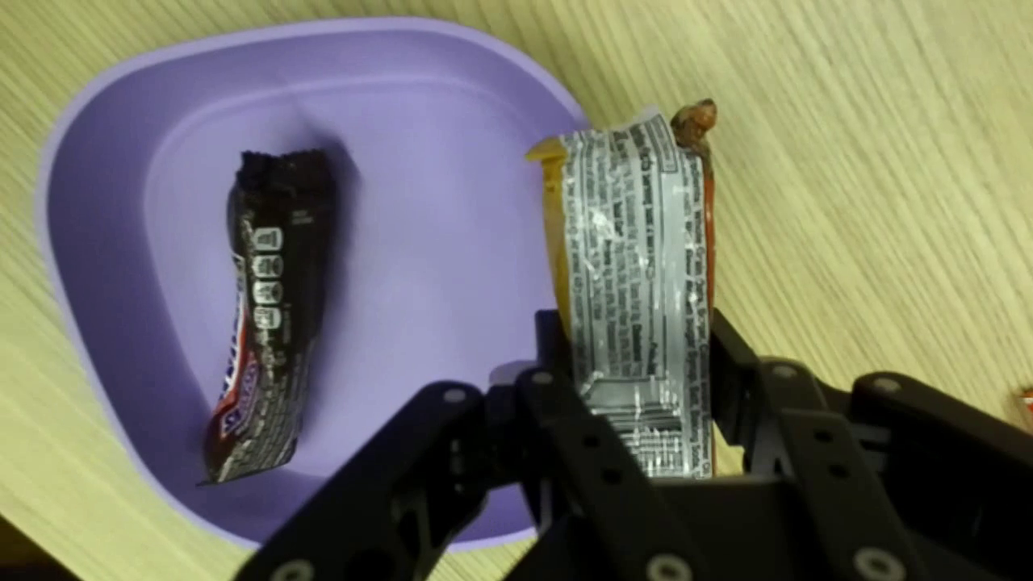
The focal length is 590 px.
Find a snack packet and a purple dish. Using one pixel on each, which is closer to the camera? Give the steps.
Snack packet: at (630, 241), depth ≈ 13.9 cm
Purple dish: at (437, 241), depth ≈ 21.1 cm
Comparison: 13.9 < 21.1
Answer: snack packet
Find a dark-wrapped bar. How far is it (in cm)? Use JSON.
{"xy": [278, 315], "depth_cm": 18.7}
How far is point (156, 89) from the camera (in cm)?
17.9
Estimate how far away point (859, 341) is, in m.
0.221
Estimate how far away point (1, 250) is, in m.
0.219
